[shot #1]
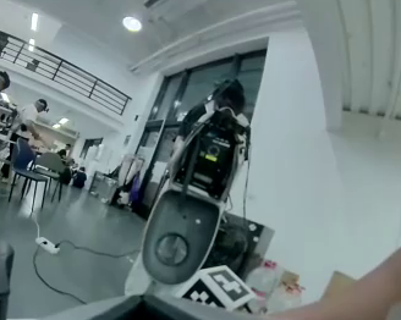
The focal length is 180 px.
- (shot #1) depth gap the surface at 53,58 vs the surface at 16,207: 2.85 m
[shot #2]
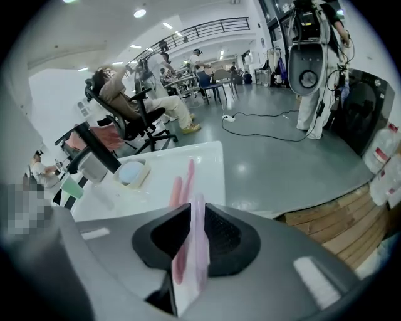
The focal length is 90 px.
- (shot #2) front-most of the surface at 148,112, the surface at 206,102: the surface at 148,112
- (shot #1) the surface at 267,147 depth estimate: 3.01 m
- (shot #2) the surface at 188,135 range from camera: 1.32 m
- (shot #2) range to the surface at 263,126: 0.98 m
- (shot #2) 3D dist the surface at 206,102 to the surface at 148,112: 1.90 m
